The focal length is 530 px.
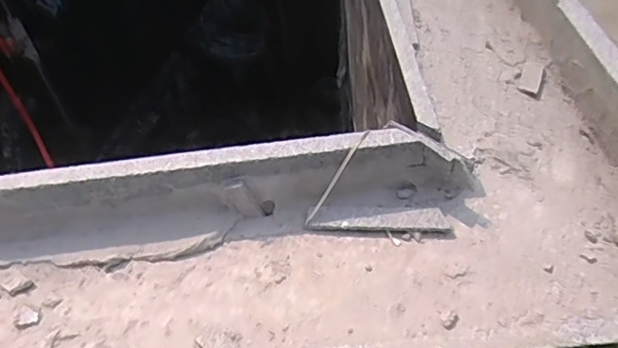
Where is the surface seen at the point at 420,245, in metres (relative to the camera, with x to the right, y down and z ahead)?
(0.098, 0.063, 0.469)

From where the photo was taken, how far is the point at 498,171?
1.671 feet

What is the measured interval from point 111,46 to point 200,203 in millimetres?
1353

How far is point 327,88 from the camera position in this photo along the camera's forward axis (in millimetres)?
1772

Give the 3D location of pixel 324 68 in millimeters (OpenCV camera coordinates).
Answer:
(50, -338, 1711)

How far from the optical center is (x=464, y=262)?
0.452 meters

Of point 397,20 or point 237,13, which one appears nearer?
point 397,20

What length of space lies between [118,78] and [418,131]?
1.485 m

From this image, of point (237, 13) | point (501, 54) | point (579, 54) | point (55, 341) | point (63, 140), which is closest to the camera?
point (55, 341)

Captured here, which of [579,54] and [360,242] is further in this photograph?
[579,54]

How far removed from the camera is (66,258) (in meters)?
0.487

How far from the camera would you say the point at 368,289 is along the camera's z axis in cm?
44.3

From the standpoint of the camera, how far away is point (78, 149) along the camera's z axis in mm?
1858

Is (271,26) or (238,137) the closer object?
(271,26)

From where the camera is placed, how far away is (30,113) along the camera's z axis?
5.731 ft

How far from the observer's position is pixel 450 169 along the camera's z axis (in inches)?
18.21

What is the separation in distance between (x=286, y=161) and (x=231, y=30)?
1.285 m

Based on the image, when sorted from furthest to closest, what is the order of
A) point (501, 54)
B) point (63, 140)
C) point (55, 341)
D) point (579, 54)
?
point (63, 140) → point (501, 54) → point (579, 54) → point (55, 341)

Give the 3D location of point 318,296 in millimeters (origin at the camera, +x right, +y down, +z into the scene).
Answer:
(8, 102, 444)

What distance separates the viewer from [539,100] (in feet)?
1.863

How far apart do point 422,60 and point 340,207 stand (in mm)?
235

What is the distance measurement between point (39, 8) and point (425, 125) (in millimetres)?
1455

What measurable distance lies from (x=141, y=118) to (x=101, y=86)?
167 millimetres
